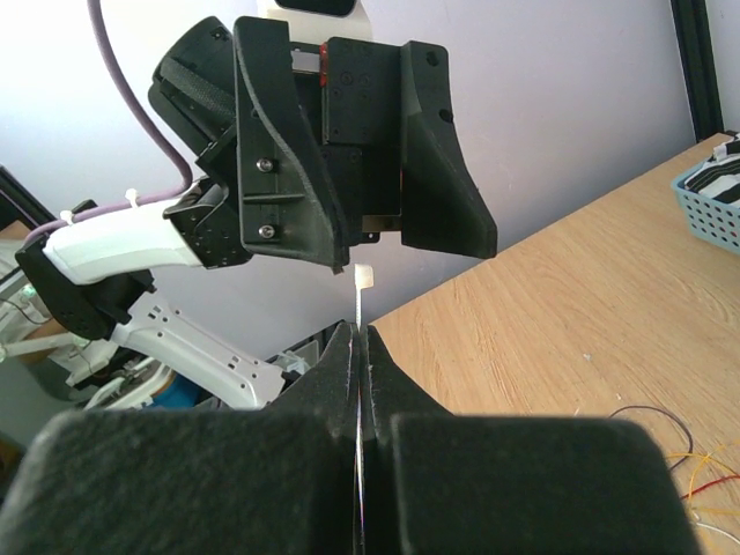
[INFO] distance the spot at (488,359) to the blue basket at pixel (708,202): 32.4 cm
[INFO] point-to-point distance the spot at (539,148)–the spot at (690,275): 33.2 cm
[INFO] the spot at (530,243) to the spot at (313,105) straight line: 63.7 cm
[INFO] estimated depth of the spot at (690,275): 55.8 cm
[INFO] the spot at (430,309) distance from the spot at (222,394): 38.2 cm
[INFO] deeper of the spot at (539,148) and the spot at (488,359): The spot at (539,148)
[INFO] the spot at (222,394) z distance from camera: 53.5 cm
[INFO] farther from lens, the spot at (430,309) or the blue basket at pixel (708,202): The spot at (430,309)
